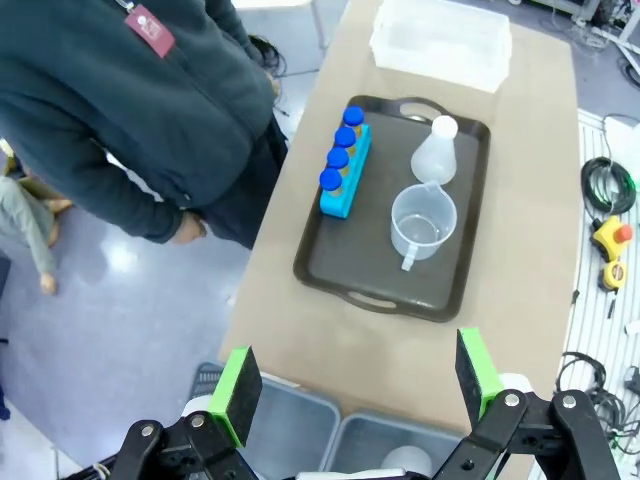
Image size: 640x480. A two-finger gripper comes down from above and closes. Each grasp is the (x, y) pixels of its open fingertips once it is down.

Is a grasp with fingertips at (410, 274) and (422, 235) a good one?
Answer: Yes

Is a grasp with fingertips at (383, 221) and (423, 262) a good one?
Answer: Yes

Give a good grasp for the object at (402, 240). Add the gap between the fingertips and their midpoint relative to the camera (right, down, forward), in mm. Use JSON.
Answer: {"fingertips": [[400, 270], [413, 234]], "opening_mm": 59, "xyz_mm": [126, 10, 531]}

